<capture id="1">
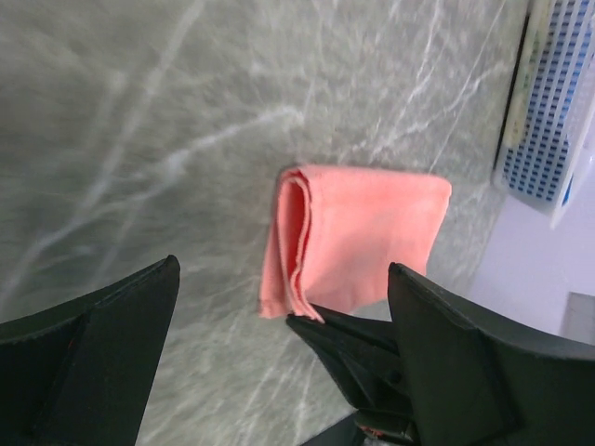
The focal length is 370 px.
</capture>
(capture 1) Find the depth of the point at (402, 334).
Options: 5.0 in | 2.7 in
5.0 in
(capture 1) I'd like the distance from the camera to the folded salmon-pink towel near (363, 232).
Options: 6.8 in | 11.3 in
11.3 in
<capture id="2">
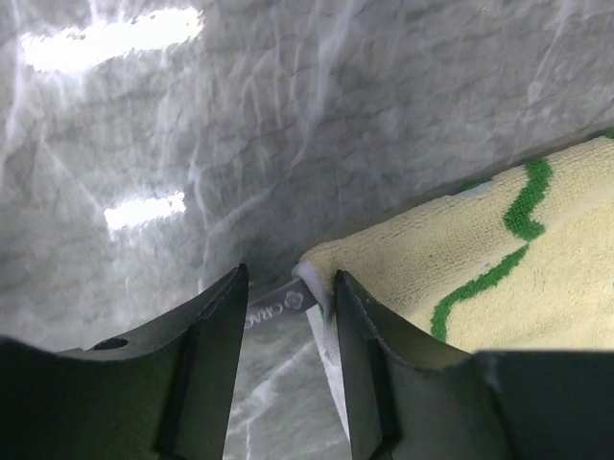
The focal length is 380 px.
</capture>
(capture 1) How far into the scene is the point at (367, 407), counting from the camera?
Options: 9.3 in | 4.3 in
9.3 in
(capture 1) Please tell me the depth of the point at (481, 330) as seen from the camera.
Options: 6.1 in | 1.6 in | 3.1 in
3.1 in
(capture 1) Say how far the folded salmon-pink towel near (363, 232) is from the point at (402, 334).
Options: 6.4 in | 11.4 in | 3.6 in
6.4 in
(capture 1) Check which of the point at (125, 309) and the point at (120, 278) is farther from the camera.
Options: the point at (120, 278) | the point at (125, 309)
the point at (120, 278)
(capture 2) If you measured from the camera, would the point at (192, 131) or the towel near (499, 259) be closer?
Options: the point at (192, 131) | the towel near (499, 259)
the point at (192, 131)
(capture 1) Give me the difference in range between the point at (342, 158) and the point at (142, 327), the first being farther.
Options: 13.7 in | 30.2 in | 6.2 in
6.2 in
